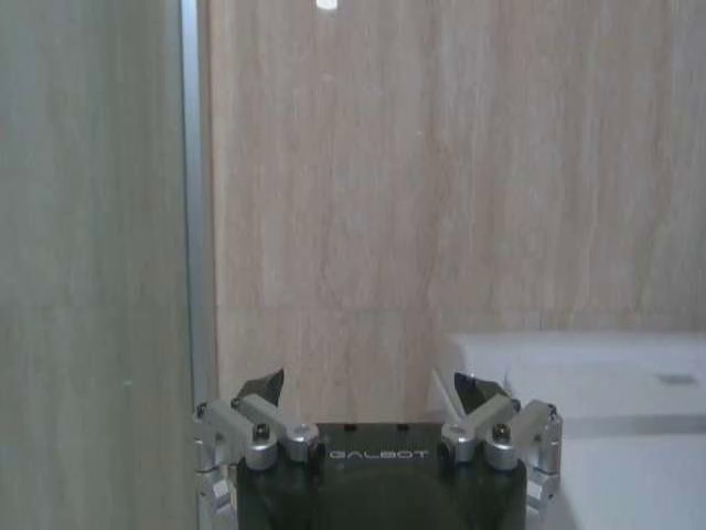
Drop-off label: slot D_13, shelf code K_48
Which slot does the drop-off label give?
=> The drop-off label gives slot D_13.
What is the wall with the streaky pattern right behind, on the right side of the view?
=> The streaky wall is behind a smooth white fixture.
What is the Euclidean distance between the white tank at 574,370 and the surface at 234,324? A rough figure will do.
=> Roughly 494mm.
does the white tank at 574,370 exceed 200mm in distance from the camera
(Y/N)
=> Y
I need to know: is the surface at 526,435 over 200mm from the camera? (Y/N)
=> N
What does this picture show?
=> A robot gripper with two silver and black fingers is held in front of a beige streaked wall, with a smooth white fixture on the right and a vertical metal strip on the left.
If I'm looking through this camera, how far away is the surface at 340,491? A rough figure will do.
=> The depth is 112mm.
